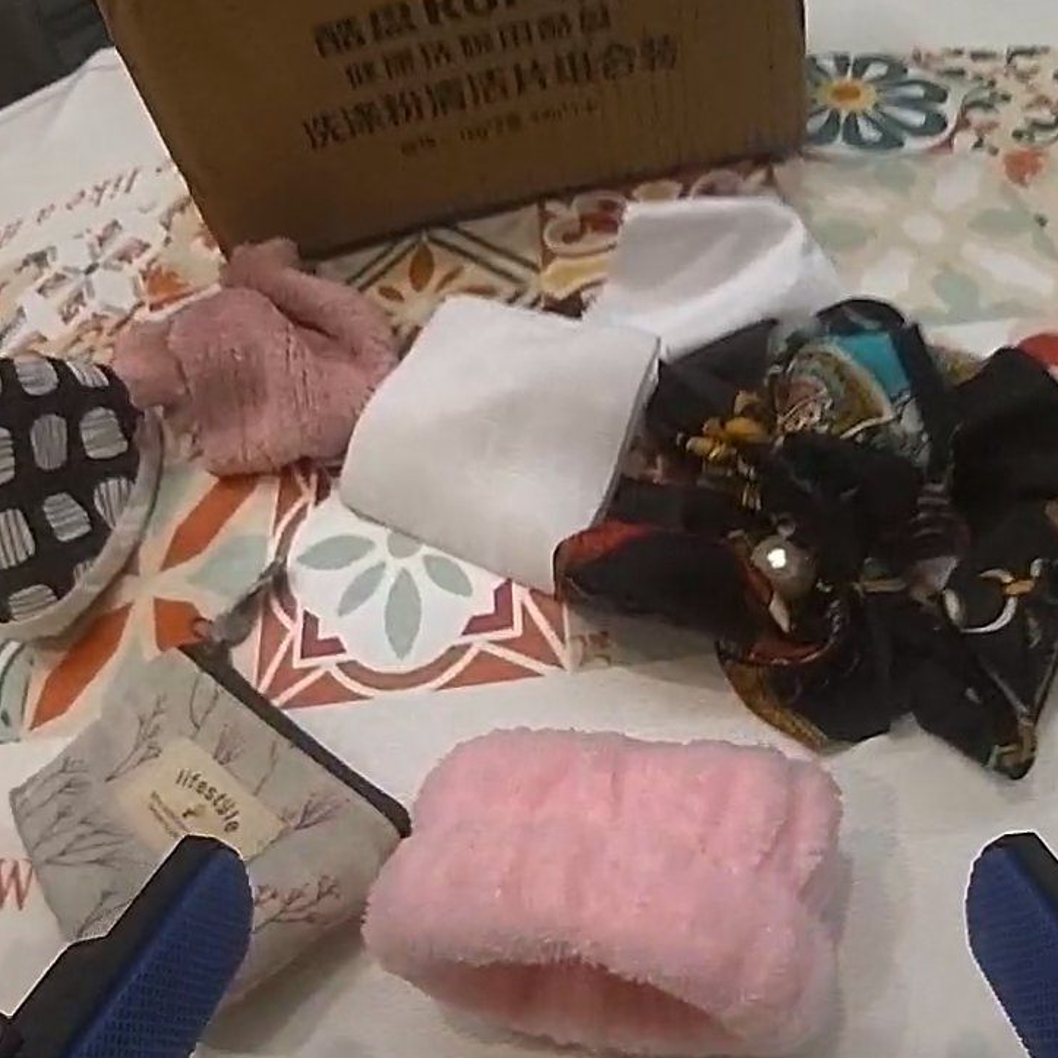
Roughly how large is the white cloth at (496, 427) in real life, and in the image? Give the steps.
Real size ≈ 7.3 cm
Edges: (446, 551), (542, 314)
Apparent size = sqrt((542 - 446)^2 + (551 - 314)^2) = 256 px
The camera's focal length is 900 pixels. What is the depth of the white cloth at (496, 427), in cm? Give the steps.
Depth = focal length * real size / apparent size = 900 * 7.3 / 256 = 25.7 cm
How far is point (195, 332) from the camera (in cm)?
25.1
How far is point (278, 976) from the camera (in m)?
0.194
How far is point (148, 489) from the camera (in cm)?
27.7
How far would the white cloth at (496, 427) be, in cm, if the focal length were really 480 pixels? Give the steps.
Depth = focal length * real size / apparent size = 480 * 7.3 / 256 = 13.7 cm
